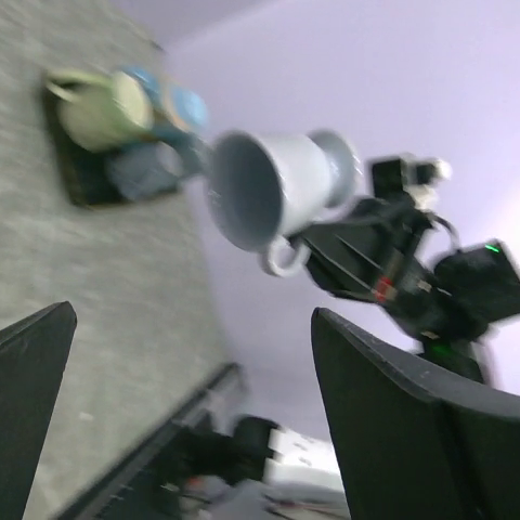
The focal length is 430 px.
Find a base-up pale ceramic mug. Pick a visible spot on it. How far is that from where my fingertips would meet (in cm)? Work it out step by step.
Where the fingertips would meet: pixel (189, 313), depth ~ 14.9 cm
Base-up pale ceramic mug: pixel (105, 108), depth ~ 54.5 cm
Ahead = object depth - fingertip depth = 54.5 - 14.9 = 39.6 cm
Right of the fingertips ~ -12.4 cm
Down from the fingertips ~ -21.6 cm
Straight-line distance = sqrt(ahead**2 + right**2 + down**2) = sqrt(39.6**2 + (-12.4)**2 + (-21.6)**2) = 46.8 cm
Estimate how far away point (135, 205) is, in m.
0.698
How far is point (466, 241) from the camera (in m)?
0.750
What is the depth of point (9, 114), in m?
0.491
